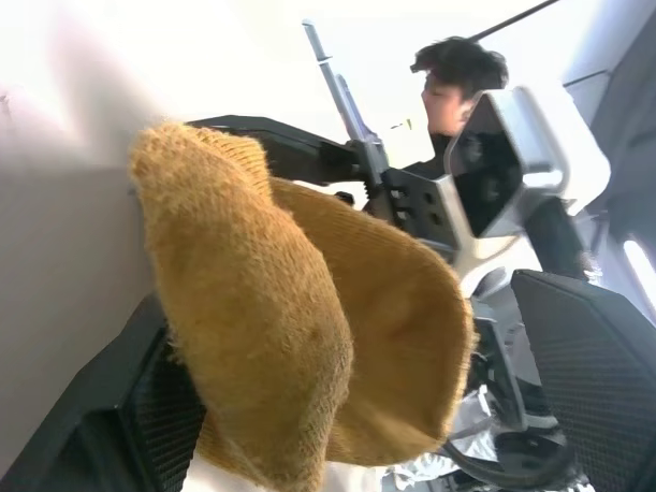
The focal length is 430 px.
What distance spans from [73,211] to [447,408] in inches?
4.07

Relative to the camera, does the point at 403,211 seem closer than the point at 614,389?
No

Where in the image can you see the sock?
(301, 347)

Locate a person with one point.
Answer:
[462,78]

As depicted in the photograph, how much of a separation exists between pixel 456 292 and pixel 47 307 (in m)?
0.089

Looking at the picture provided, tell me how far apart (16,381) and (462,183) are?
14.2cm

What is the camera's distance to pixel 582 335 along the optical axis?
0.071m

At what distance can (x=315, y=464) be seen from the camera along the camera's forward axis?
2.57 inches

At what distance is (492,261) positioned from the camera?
163mm

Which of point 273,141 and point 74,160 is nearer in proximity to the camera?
point 74,160

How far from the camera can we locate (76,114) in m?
0.117

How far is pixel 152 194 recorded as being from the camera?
0.205ft

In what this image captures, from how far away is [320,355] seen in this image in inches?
2.38

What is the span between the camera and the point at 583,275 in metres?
0.120

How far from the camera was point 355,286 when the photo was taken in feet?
0.358

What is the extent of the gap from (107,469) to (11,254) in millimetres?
51

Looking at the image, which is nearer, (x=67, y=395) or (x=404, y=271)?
(x=67, y=395)

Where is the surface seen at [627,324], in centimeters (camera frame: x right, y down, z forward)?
(4.7, 1.2, 6.4)

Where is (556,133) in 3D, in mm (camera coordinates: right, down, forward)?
(69, -34, 124)
